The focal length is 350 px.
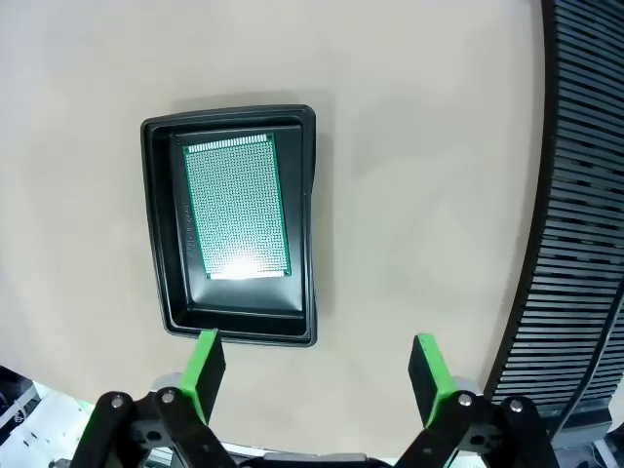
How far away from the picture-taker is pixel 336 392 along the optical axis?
1.077 feet

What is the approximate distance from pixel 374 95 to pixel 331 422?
32.2cm

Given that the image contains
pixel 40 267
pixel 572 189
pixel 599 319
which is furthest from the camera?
pixel 40 267

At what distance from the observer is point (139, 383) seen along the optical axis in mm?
368

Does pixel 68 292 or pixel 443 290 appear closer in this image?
pixel 443 290

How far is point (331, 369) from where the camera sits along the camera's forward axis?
0.32 meters

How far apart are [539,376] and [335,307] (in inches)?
8.52

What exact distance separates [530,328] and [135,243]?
375mm

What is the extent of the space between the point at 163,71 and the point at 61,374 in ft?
1.45

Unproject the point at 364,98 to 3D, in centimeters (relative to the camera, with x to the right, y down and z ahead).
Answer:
(4.0, -10.9, 24.6)

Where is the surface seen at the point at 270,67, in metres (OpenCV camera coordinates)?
(-0.032, -0.137, 0.247)

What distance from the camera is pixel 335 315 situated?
0.30 meters

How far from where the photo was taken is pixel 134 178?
289 mm

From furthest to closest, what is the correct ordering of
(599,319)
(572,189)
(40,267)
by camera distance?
(40,267)
(599,319)
(572,189)

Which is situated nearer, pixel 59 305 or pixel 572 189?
pixel 572 189

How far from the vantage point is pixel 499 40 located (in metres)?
0.21

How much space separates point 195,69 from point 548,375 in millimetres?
429

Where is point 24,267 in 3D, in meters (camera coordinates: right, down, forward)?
(-0.377, 0.031, 0.347)

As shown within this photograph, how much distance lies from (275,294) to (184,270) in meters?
0.09

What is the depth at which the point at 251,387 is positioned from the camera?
1.118 ft

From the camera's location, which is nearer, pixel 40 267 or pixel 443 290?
pixel 443 290

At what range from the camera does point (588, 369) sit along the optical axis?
0.854ft

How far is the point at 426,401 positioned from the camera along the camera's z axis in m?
0.11
